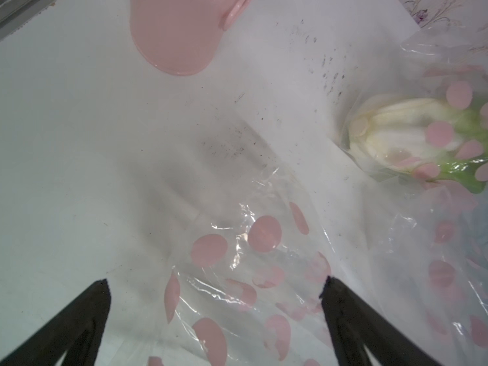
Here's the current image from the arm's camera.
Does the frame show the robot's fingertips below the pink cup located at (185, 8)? Yes
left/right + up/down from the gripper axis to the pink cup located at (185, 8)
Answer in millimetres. 22 millimetres to the left / 111 millimetres up
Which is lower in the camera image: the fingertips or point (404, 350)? Point (404, 350)
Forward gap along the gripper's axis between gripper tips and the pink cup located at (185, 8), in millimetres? Approx. 120 millimetres
